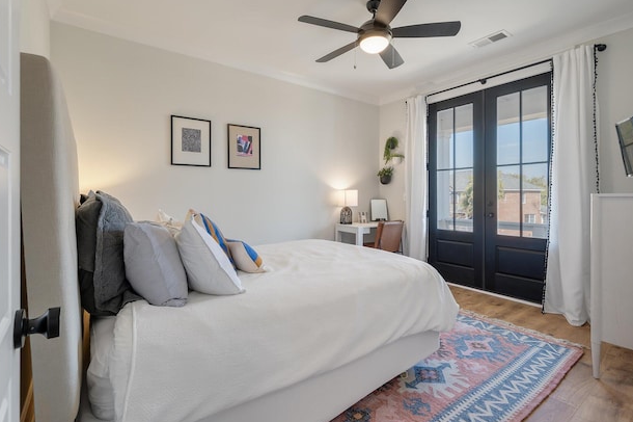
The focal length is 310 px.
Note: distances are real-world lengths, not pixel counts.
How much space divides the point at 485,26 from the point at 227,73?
8.64 ft

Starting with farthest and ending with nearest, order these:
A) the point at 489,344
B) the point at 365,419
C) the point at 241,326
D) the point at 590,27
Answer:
1. the point at 590,27
2. the point at 489,344
3. the point at 365,419
4. the point at 241,326

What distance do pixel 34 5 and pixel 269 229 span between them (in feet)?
8.86

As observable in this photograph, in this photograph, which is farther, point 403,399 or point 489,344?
point 489,344

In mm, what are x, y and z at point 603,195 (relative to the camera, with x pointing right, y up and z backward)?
(1861, 98, -2035)

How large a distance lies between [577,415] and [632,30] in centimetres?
320

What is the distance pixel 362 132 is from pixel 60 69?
11.9ft

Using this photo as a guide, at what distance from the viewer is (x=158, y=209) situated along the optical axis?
10.2 feet

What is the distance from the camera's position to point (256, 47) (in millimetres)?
3256

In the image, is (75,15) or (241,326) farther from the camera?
(75,15)

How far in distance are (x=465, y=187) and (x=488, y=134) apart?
0.68 meters

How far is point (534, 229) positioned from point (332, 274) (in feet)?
9.16

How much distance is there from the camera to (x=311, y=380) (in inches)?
56.8

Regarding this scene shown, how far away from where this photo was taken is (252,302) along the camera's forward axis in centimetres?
135

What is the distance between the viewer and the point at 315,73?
393 centimetres

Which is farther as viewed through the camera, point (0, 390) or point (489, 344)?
point (489, 344)

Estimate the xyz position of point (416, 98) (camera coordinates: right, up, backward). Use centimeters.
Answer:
(139, 156, -435)

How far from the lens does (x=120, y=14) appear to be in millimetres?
2664

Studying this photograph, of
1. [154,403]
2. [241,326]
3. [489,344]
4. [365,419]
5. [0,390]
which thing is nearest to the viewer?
[0,390]

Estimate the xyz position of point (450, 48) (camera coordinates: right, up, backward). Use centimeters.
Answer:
(142, 171, -330)

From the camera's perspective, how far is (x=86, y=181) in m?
2.77

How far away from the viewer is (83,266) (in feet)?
3.90

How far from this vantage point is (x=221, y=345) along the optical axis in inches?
46.6
